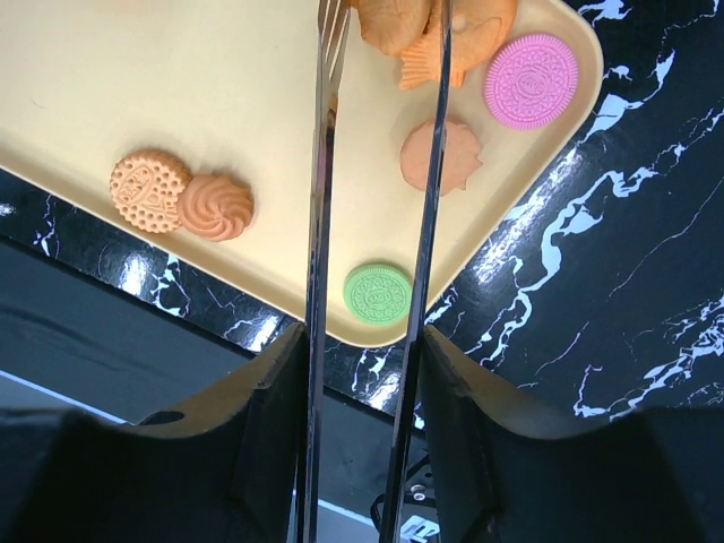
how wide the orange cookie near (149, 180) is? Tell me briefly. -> 39 millimetres
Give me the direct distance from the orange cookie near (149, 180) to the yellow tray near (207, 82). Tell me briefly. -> About 64 millimetres, straight-line.
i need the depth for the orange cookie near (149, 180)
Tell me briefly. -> 249 millimetres, roughly.
